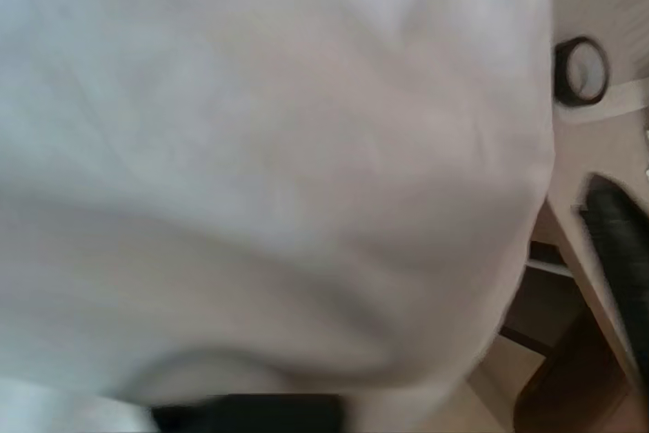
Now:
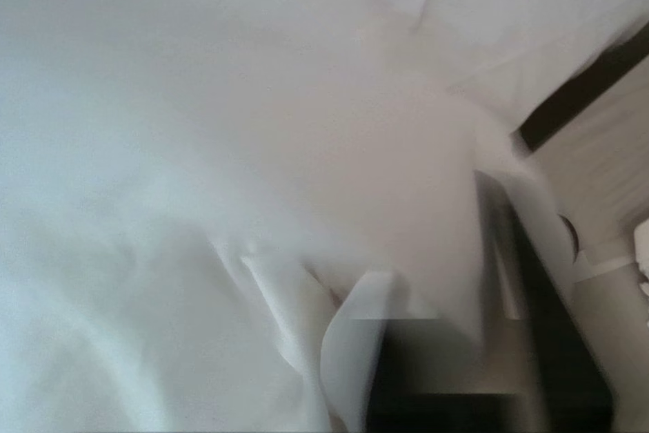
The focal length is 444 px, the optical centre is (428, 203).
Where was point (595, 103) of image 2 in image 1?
out of view
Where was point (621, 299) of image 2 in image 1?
[629, 145]
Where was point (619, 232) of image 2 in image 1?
[634, 75]
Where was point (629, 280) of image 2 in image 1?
[637, 125]
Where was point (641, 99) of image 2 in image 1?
out of view
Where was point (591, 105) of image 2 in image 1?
out of view
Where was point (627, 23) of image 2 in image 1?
out of view
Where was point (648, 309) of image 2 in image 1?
out of view
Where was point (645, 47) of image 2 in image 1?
out of view
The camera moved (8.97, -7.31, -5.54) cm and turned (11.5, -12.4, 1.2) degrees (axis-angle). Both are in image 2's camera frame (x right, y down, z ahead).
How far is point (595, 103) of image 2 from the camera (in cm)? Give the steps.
Match in image 1: out of view, so can't triangulate
Depth by eye: about 43.9 cm
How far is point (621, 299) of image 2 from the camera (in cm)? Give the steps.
Match in image 1: (629, 145)
Lens distortion: small
Without the rotation = (629, 145) rotated by (-11.5, 12.4, -1.2) degrees = (757, 227)
Disparity in x = 757 - 621 = 136 px
Pixels from centre = 757 - 428 = 329 px
Depth = (focal length * move right - pixels from centre * move ahead) / disparity = (444 * 8.97 - 329 * (-5.54)) / 136 = (3982.68 - (-1822.66)) / 136 = 5805.34 / 136 = 42.7 cm
